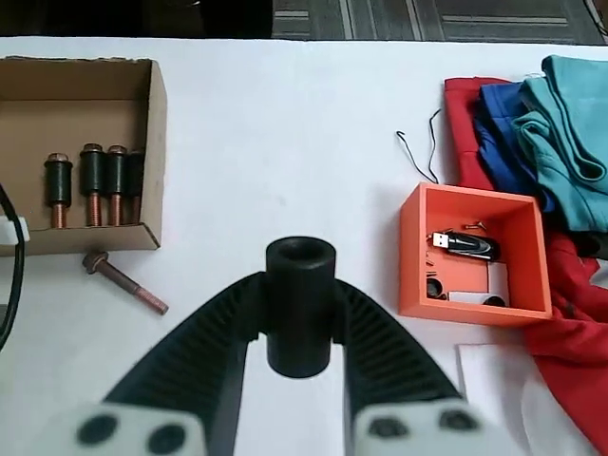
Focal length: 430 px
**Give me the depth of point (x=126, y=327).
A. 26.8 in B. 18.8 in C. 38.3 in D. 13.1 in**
D

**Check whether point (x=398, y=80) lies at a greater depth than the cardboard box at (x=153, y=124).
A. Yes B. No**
A

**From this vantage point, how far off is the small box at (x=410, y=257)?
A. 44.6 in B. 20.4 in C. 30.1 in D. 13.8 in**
D

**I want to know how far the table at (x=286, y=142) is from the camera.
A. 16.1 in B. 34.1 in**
A

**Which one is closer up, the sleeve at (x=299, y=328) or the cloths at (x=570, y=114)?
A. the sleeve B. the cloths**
A

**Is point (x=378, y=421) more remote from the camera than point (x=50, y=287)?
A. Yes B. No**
B

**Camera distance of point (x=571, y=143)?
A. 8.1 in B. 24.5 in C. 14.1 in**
C

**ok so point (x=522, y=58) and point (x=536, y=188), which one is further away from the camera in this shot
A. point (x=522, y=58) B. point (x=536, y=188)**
A

